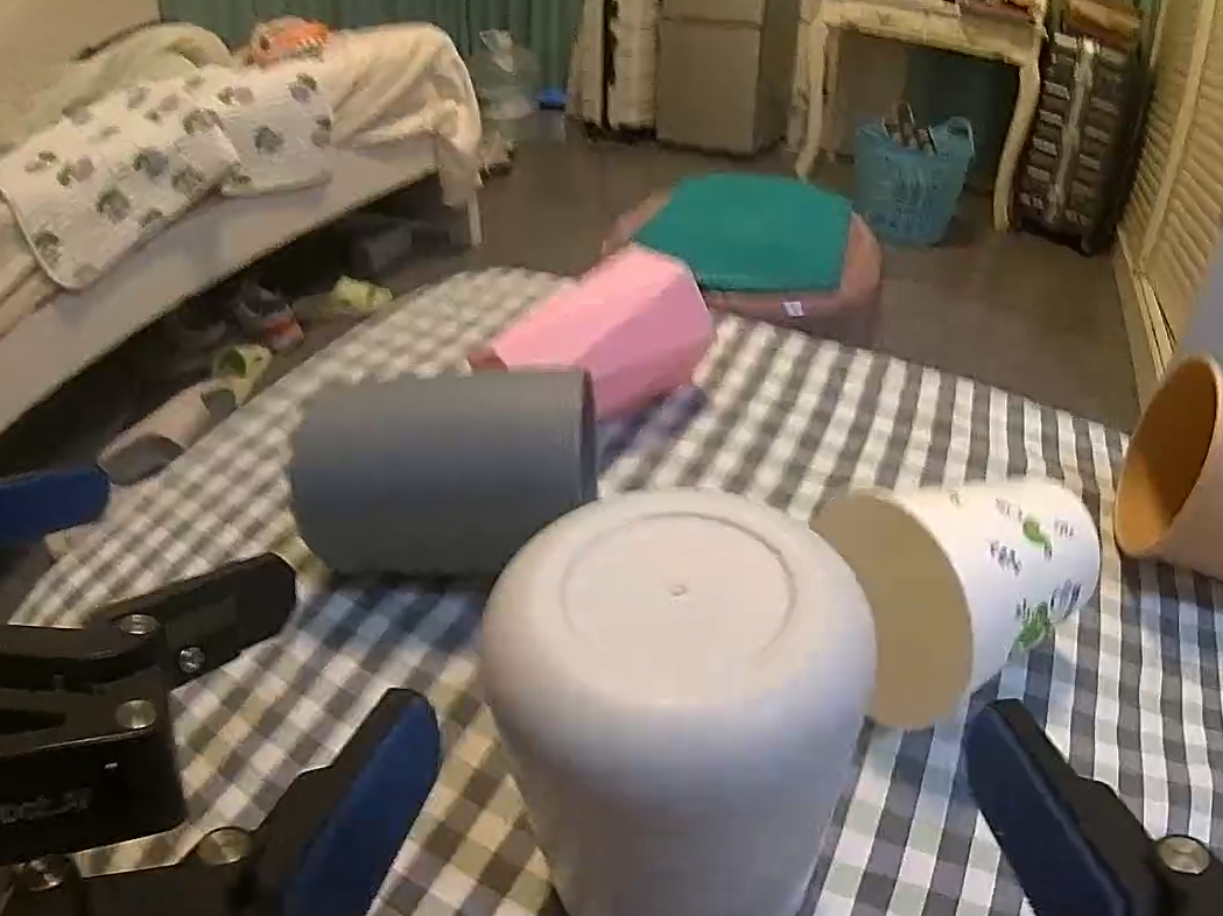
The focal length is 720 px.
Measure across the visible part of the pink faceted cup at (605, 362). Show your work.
Actual size ~ 6.4 cm
Edges: (562, 284), (632, 410)
Size in pixels = sqrt((632 - 562)**2 + (410 - 284)**2) = 144 px
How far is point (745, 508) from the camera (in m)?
0.133
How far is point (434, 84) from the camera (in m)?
1.339
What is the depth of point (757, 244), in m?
0.603
